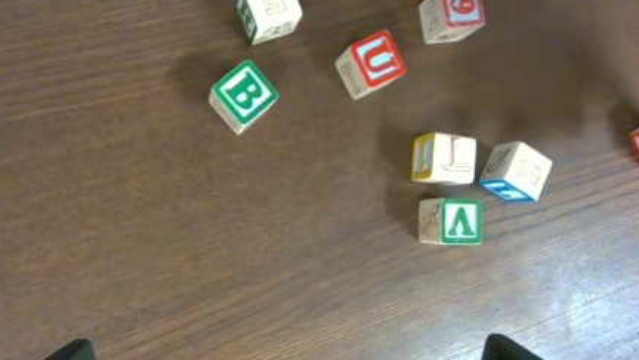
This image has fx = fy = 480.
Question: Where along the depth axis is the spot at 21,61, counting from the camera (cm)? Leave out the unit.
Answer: 28.1

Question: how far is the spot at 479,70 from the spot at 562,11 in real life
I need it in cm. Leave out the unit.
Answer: 9.4

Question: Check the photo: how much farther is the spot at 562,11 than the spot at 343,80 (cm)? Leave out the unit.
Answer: 5.8

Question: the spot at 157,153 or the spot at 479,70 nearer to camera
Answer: spot at 157,153

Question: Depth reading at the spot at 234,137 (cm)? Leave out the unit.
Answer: 31.2

